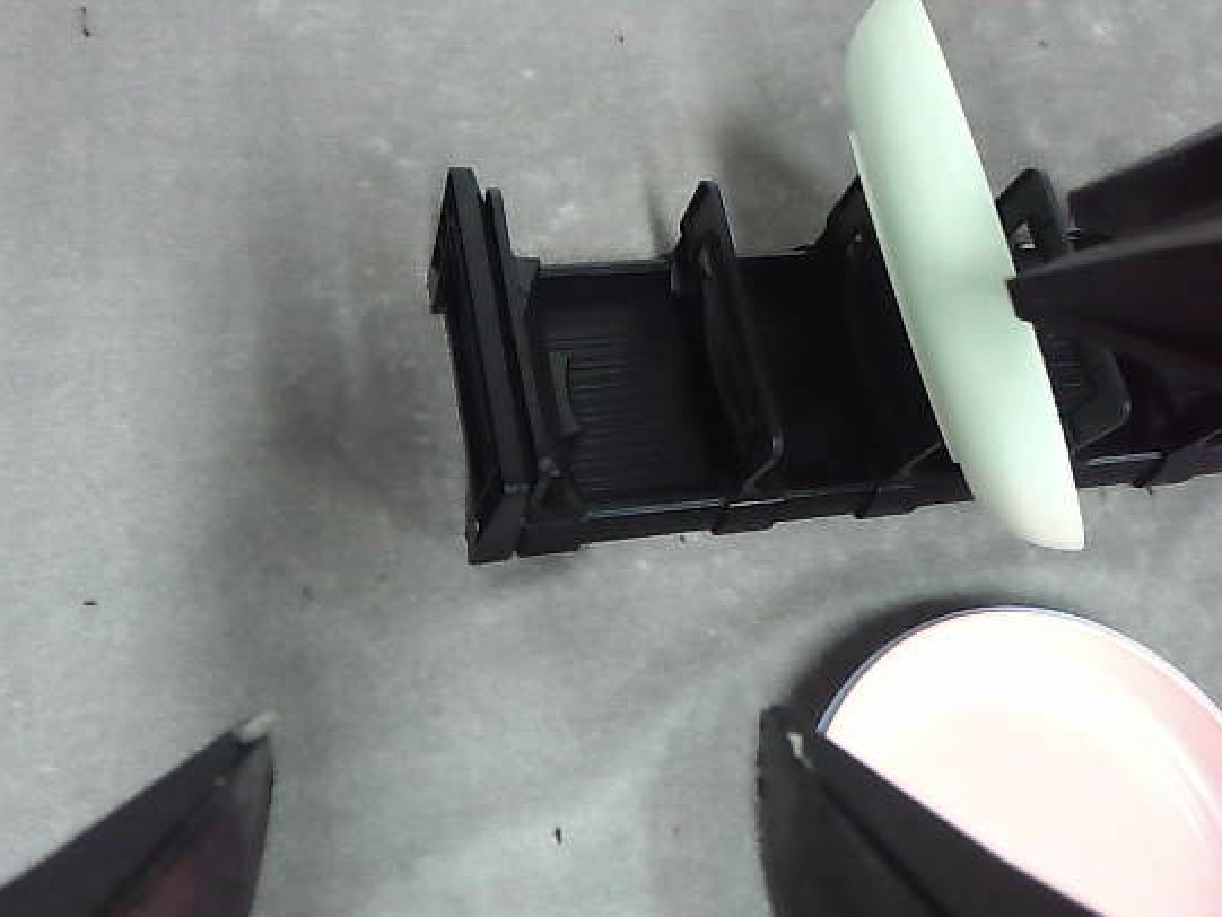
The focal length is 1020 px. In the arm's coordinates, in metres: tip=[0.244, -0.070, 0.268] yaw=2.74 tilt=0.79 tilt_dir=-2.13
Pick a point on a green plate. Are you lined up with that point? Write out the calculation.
Green plate: at (956, 247)
Spot straight below the gripper: (409, 882)
Gap right in the image ≈ 0.133 m
Gap up in the image ≈ 0.152 m
Image right, in the arm's axes = (cos(yaw), sin(yaw)) = (cos(2.74), sin(2.74)) = (-0.920, 0.391)
Image up, in the arm's axes = (-sin(yaw), cos(yaw)) = (-0.391, -0.920)
Move = gap right × image right + gap up × image up = 0.133 × (-0.920, 0.391) + 0.152 × (-0.391, -0.920) = (-0.182, -0.088) m
Target = tip + move = (0.244, -0.070) + (-0.182, -0.088) = (0.062, -0.158) m
Distance to move = √((-0.182)² + (-0.088)²) = 0.202 m
Lined up (within 0.02 m)? 0.202 ≥ 0.02, so no
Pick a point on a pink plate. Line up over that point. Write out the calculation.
Pink plate: at (1046, 746)
Spot straight below the gripper: (409, 882)
Gap right in the image ≈ 0.244 m
Gap up in the image ≈ 0.049 m
Image right, in the arm's axes = (cos(yaw), sin(yaw)) = (cos(2.74), sin(2.74)) = (-0.920, 0.391)
Image up, in the arm's axes = (-sin(yaw), cos(yaw)) = (-0.391, -0.920)
Move = gap right × image right + gap up × image up = 0.244 × (-0.920, 0.391) + 0.049 × (-0.391, -0.920) = (-0.244, 0.050) m
Target = tip + move = (0.244, -0.070) + (-0.244, 0.050) = (0.000, -0.020) m
Distance to move = √((-0.244)² + 0.050²) = 0.249 m
Lined up before moving (within 0.02 m)? 0.249 ≥ 0.02, so no
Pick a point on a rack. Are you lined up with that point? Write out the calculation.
Rack: at (613, 409)
Spot straight below the gripper: (409, 882)
Gap right in the image ≈ 0.074 m
Gap up in the image ≈ 0.177 m
Image right, in the arm's axes = (cos(yaw), sin(yaw)) = (cos(2.74), sin(2.74)) = (-0.920, 0.391)
Image up, in the arm's axes = (-sin(yaw), cos(yaw)) = (-0.391, -0.920)
Move = gap right × image right + gap up × image up = 0.074 × (-0.920, 0.391) + 0.177 × (-0.391, -0.920) = (-0.137, -0.134) m
Target = tip + move = (0.244, -0.070) + (-0.137, -0.134) = (0.107, -0.204) m
Distance to move = √((-0.137)² + (-0.134)²) = 0.192 m
Lined up (within 0.02 m)? 0.192 ≥ 0.02, so no
